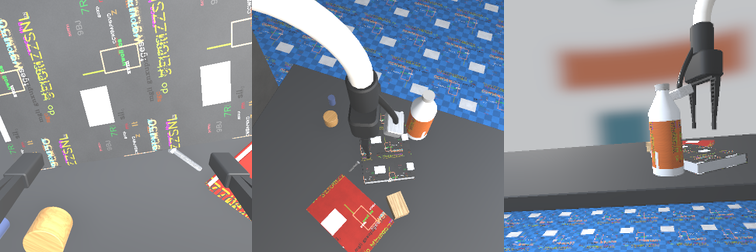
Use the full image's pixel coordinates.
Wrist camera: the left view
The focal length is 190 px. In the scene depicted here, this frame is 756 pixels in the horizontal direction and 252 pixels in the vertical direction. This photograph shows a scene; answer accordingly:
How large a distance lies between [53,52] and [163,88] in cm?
8.2

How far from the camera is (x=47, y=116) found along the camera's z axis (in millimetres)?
146

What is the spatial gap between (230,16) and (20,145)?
0.598 ft

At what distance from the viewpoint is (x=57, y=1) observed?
0.394 ft

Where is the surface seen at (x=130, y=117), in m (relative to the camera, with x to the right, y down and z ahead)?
(0.003, -0.007, 0.145)

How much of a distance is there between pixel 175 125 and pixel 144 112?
27 millimetres

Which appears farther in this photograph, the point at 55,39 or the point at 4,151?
the point at 4,151

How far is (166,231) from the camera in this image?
212mm

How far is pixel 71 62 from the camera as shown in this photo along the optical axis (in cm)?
13.2

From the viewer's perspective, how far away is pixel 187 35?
12.5 cm

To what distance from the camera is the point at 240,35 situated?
124mm

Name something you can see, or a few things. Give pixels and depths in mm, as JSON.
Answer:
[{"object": "bolt", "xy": [185, 158], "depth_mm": 174}, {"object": "cylinder", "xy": [49, 231], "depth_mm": 177}]

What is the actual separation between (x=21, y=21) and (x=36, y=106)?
5.9cm

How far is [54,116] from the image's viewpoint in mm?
146

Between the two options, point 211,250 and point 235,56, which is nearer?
point 235,56

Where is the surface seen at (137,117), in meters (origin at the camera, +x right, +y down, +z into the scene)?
(0.009, -0.007, 0.144)

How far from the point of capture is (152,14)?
12.1 centimetres
